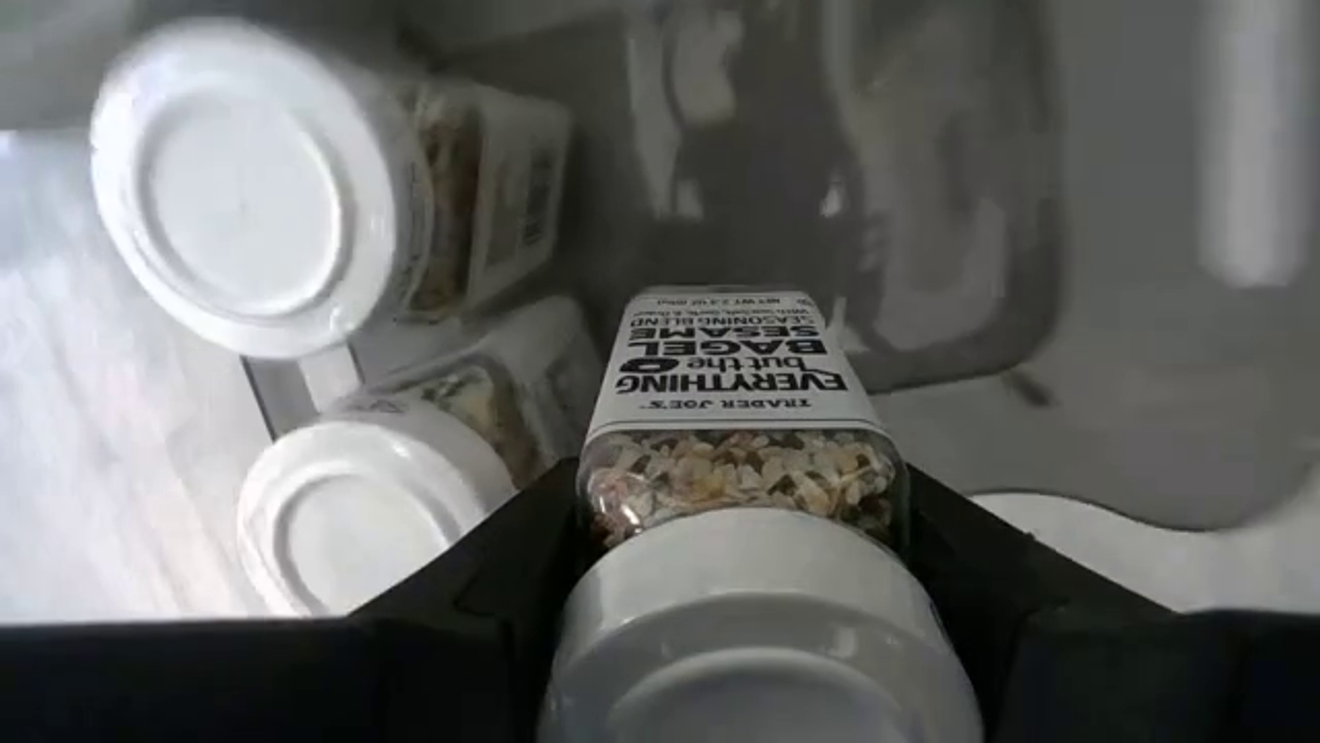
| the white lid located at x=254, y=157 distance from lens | 0.093 metres |
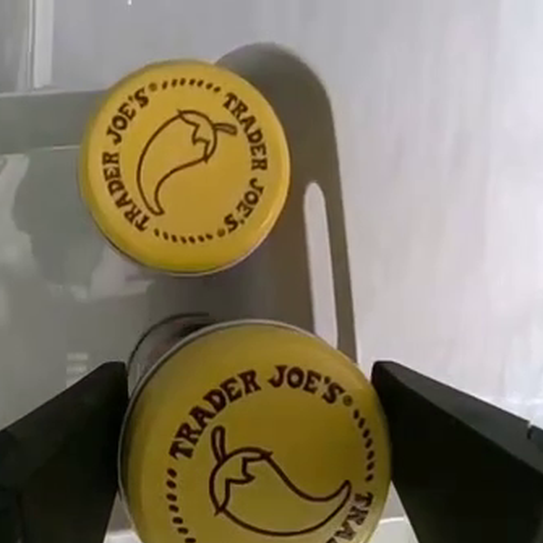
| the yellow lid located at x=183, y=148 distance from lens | 0.120 metres |
